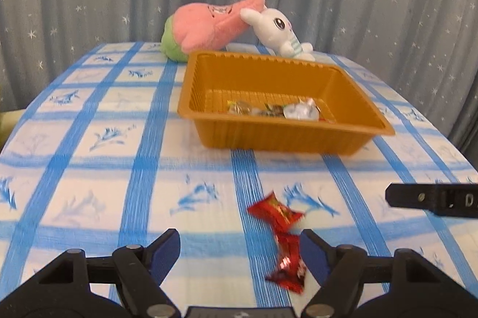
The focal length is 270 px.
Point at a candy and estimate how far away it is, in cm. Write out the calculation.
Location: (269, 209)
Opposite edges: (259, 201), (292, 225)
Span in pixels = √((292 − 259)² + (225 − 201)²) = 41 px
Physical span ≈ 3.9 cm
Distance from the camera = focal length × physical span ÷ span in pixels = 270 × 3.9 ÷ 41 = 25.7 cm
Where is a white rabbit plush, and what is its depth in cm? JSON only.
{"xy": [273, 29], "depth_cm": 50.1}
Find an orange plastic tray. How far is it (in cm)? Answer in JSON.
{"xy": [216, 78], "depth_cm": 43.9}
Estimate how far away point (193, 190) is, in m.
0.28
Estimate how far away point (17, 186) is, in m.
0.24
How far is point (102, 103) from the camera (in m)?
0.39
